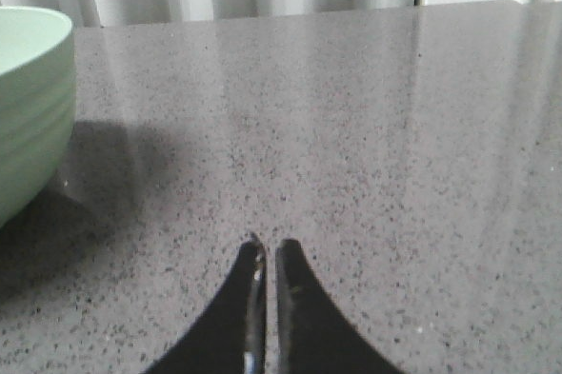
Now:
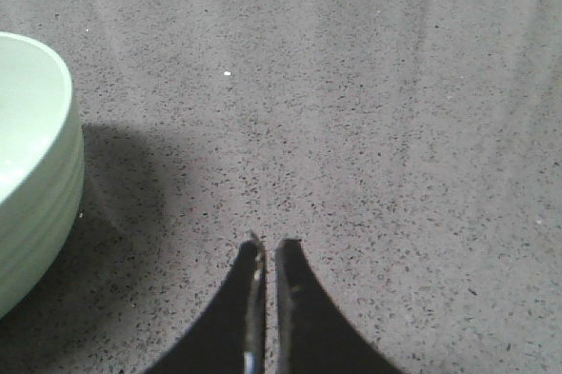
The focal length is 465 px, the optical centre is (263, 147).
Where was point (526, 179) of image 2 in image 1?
[509, 154]
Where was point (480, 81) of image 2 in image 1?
[462, 89]
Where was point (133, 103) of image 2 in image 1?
[130, 106]
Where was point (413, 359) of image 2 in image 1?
[397, 286]
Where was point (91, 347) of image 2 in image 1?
[60, 281]
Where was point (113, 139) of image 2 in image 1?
[106, 130]
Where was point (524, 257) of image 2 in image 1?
[510, 209]
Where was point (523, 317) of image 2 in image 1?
[511, 253]
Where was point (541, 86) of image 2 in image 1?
[520, 92]
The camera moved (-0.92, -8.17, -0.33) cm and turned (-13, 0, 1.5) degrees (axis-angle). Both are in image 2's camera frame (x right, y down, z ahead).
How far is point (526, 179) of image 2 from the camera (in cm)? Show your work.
Same point in image 1: (509, 154)
Lens distortion: small
Without the rotation = (509, 154) rotated by (13, 0, -1.5) degrees = (514, 40)
Shift in y = 40 - 179 = -139 px
Pixels from centre = 40 - 147 = -107 px
Depth = (focal length * move down - pixels from centre * move ahead) / shift = (465 * (-8.17) - (-107) * (-0.33)) / (-139) = (-3799.05 - 35.31) / (-139) = -3834.36 / (-139) = 27.6 cm
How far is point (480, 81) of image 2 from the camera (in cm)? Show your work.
Same point in image 1: (462, 89)
Lens distortion: small
Without the rotation = (462, 89) rotated by (13, 0, -1.5) degrees = (470, -29)
Shift in y = -29 - 81 = -110 px
Pixels from centre = -29 - 147 = -176 px
Depth = (focal length * move down - pixels from centre * move ahead) / shift = (465 * (-8.17) - (-176) * (-0.33)) / (-110) = (-3799.05 - 58.08) / (-110) = -3857.13 / (-110) = 35.1 cm
